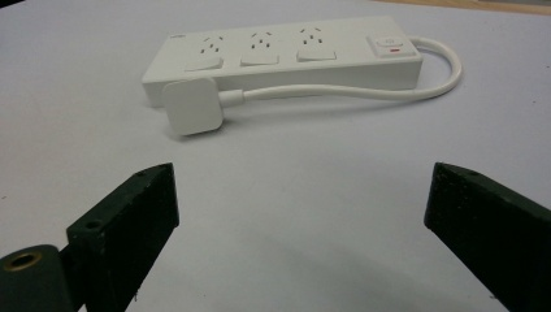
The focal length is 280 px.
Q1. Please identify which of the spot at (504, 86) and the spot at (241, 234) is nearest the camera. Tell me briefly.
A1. The spot at (241, 234) is the nearer one.

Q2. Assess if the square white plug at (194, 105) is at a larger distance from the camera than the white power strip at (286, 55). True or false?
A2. False.

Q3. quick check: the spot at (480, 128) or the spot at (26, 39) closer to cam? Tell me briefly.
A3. The spot at (480, 128).

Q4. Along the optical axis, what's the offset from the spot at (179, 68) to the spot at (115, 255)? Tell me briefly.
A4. That's about -6.4 inches.

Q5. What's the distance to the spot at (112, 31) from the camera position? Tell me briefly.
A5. It's 14.3 inches away.

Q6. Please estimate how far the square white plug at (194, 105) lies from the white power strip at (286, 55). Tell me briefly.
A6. About 3.4 inches apart.

